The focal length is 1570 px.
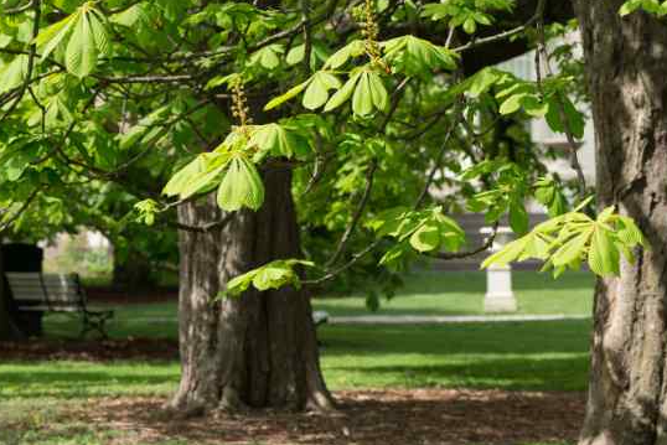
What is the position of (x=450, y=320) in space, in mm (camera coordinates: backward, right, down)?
(-27715, 2072, 1732)

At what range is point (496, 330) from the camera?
25.8 m

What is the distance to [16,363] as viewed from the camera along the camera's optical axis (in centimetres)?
1986

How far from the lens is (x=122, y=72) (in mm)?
7850

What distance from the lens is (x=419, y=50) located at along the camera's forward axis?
5360 millimetres

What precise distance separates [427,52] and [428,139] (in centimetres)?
1109

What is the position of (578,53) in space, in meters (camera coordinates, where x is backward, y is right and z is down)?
(-25.22, 3.96, -2.73)

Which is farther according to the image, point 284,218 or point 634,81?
point 284,218

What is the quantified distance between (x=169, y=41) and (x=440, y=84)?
12.8 m

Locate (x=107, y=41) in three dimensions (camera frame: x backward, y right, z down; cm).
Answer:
(-511, -73, -59)

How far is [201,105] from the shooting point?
759 cm

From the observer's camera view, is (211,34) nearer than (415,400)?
Yes

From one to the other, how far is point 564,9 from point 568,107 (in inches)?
223

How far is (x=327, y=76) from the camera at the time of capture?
17.2 feet

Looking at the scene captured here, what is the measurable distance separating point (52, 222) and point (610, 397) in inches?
451

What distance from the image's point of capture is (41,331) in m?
24.1

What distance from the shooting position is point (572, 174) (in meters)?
53.1

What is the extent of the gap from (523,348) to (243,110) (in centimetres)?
1771

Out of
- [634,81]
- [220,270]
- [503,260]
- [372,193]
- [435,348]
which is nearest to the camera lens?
[503,260]

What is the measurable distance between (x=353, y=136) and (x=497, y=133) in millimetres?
7697

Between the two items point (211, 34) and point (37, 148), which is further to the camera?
point (211, 34)

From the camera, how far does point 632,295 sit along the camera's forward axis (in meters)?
8.25

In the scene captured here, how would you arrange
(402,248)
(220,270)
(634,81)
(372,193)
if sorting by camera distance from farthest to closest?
(372,193) → (220,270) → (634,81) → (402,248)
